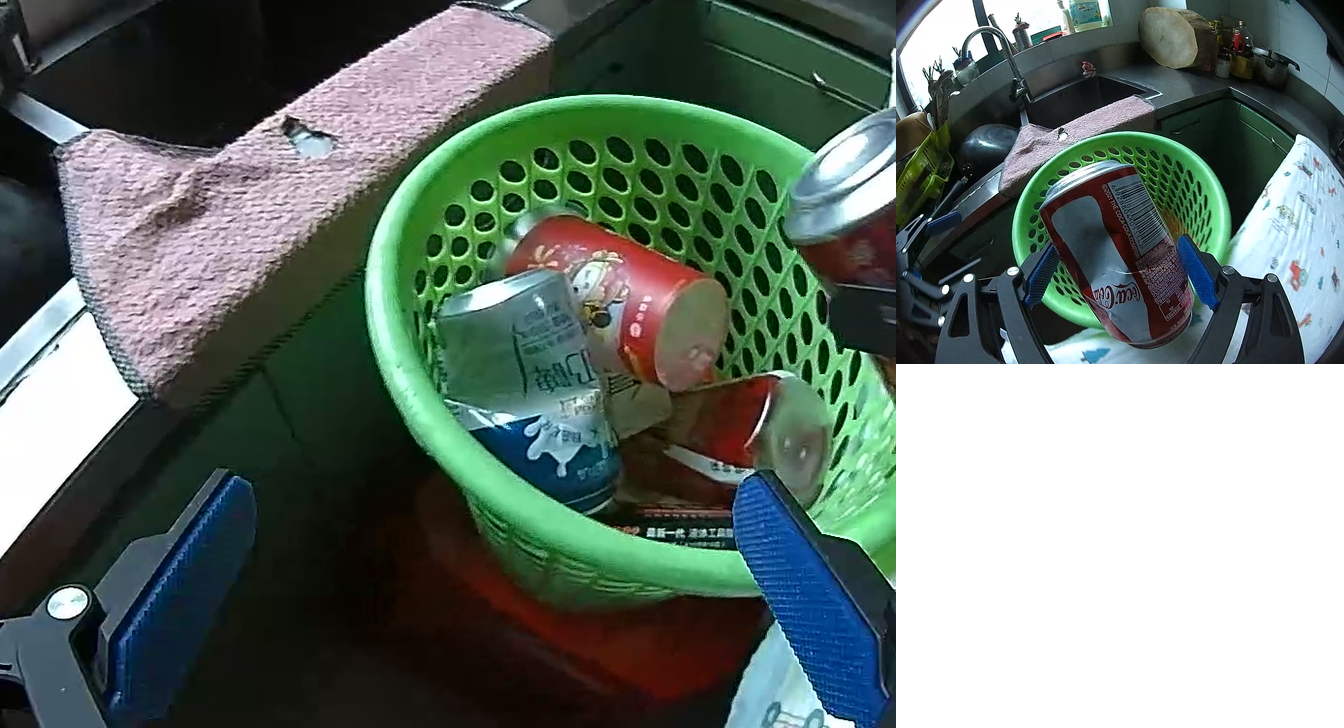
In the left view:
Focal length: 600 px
Query: Camera distance of the pink towel at pixel [297, 184], in millimetres? Roughly is fine.
Result: 301
Query: what is distance of the silver-blue milk can at pixel [530, 358] to the camera
I need it in millimetres. Roughly is fine.
Result: 256
Query: Which would the camera see as farther away: the surface at [225, 338] or the surface at [383, 30]?
Result: surface at [383, 30]
Query: Estimate how far from the lens the surface at [288, 490] is. I need it in millimetres. Roughly is fine.
Result: 369
